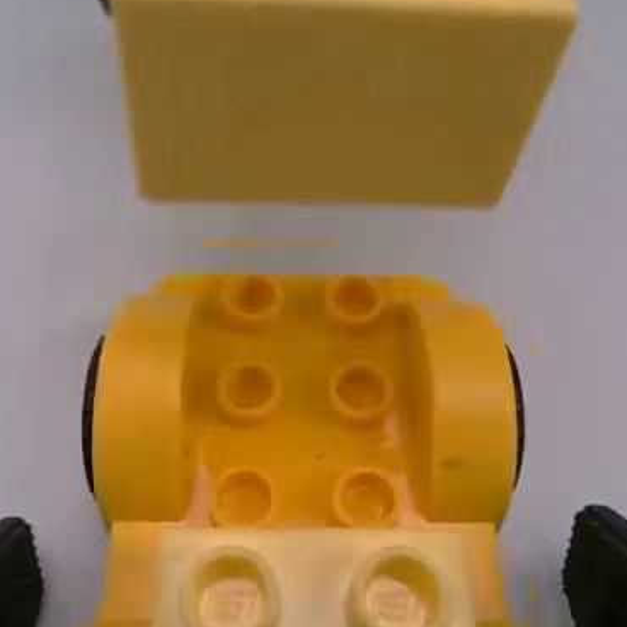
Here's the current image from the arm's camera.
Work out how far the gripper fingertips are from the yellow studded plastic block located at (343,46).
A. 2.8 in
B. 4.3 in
A
